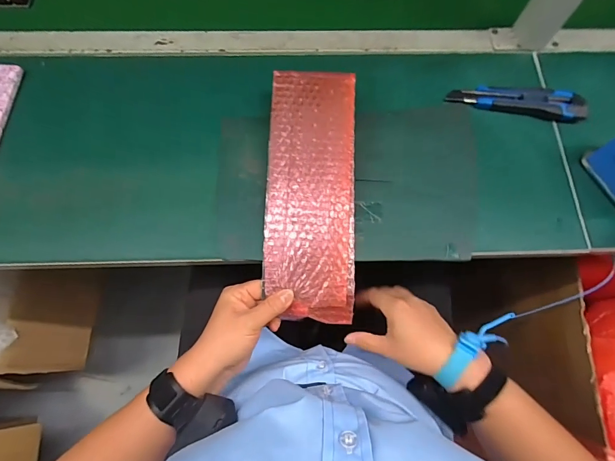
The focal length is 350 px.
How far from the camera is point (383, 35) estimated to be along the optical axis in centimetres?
50.9

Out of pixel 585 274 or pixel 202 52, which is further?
pixel 585 274

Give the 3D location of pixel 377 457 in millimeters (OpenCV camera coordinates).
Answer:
(42, 138, 216)

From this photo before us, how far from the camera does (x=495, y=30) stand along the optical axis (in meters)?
0.53

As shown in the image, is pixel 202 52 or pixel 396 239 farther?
pixel 202 52

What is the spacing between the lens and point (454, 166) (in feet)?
1.50

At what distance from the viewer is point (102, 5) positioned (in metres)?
0.65

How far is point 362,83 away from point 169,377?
0.44 meters

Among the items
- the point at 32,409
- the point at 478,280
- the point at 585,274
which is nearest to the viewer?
the point at 585,274

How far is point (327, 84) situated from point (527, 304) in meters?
0.56

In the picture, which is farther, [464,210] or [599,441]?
[599,441]

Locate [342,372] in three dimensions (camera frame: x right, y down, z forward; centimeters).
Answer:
(4.0, 15.9, 39.8)

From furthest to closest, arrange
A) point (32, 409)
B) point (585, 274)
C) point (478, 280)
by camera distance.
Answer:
point (32, 409)
point (478, 280)
point (585, 274)

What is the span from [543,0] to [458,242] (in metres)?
0.34

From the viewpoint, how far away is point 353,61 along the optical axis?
20.10 inches

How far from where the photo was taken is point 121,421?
14.29 inches

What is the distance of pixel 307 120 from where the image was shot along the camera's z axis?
434 mm

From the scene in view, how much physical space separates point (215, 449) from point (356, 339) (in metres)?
0.26

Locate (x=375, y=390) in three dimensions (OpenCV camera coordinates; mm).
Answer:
(74, 174, 384)

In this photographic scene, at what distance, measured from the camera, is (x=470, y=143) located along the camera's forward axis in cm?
46.7

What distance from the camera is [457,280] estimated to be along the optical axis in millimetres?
746

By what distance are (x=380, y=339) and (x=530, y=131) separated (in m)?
0.34

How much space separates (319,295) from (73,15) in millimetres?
643
